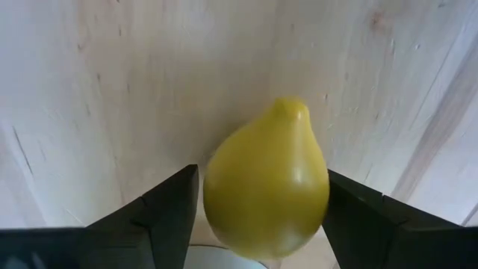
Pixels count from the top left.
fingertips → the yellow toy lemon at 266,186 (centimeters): 3.4
